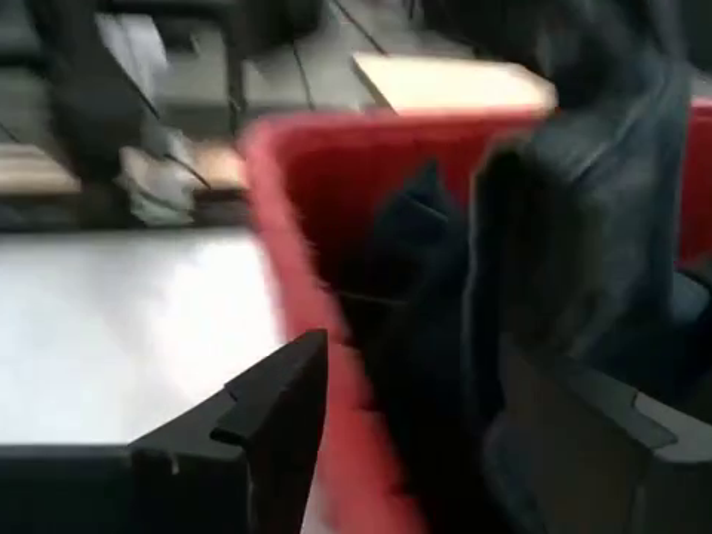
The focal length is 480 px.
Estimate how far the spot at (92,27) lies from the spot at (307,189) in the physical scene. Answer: Just about 0.270 meters.
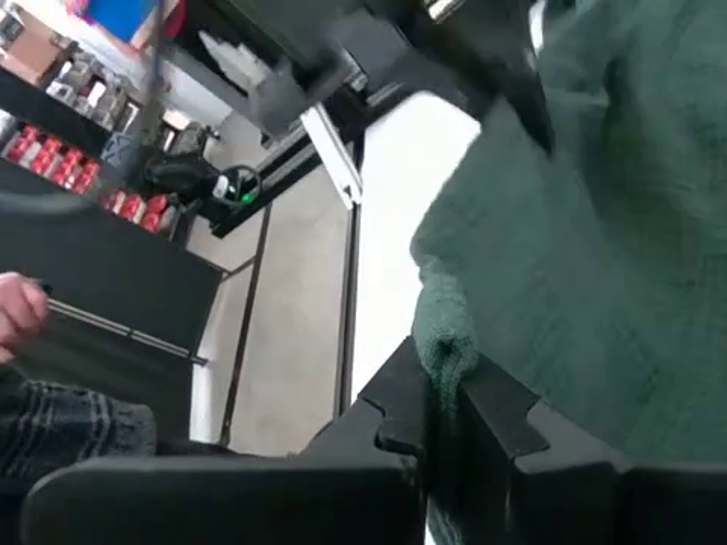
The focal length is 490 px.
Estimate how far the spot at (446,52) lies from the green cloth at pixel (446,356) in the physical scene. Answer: Just about 0.144 meters.
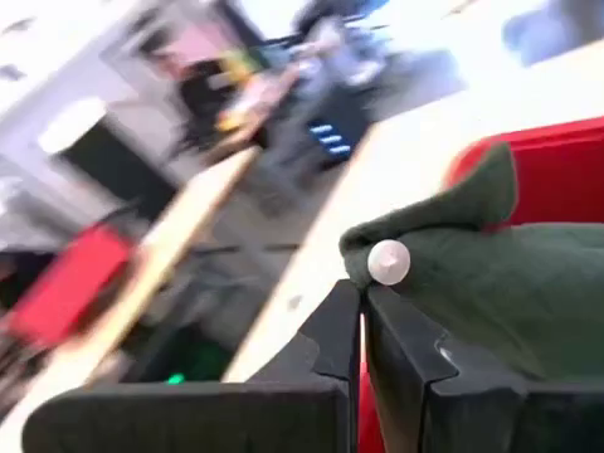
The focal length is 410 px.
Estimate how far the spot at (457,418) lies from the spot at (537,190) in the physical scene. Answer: Just about 0.483 meters.
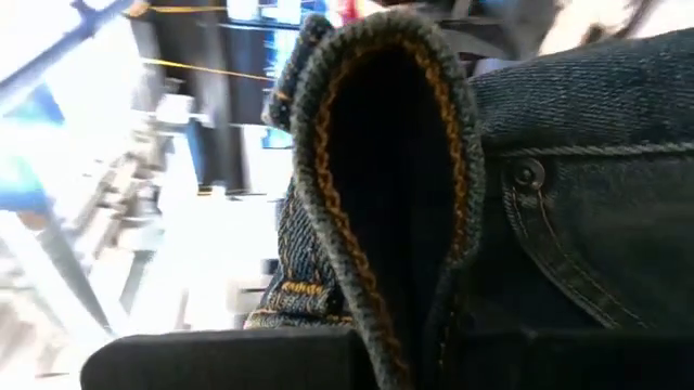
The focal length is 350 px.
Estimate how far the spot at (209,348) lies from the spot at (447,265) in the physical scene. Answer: Just about 0.042 meters.
